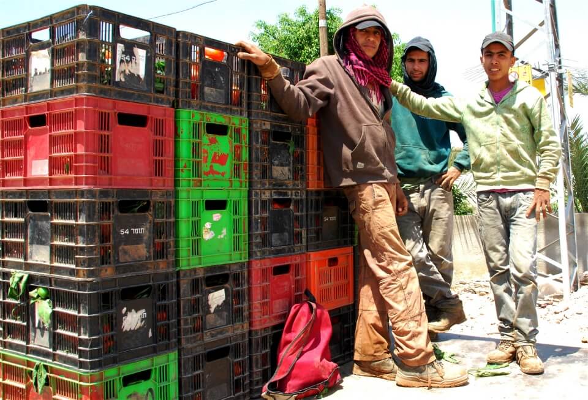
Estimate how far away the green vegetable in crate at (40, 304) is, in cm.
296.9
